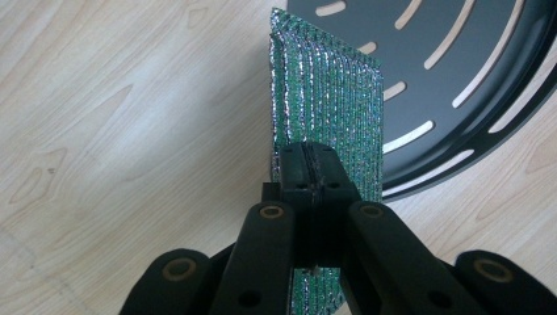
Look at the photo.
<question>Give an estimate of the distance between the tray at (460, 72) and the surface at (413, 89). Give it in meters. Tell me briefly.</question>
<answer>Straight line: 0.042 meters.</answer>
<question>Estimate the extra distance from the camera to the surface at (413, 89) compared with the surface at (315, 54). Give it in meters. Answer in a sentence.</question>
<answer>That's about 0.092 meters.</answer>
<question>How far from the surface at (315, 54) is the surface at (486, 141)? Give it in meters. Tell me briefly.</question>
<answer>roughly 0.160 meters</answer>
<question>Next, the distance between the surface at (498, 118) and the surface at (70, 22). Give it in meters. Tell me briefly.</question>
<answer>Close to 0.345 meters.</answer>
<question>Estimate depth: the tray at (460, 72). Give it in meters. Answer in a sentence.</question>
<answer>I'd estimate 0.233 meters.</answer>
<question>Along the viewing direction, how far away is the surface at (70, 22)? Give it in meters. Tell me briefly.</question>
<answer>0.216 meters.</answer>
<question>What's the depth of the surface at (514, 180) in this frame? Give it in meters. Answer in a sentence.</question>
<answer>I'd estimate 0.243 meters.</answer>
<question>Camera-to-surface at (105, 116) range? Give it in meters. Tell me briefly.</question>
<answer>Somewhere near 0.222 meters.</answer>
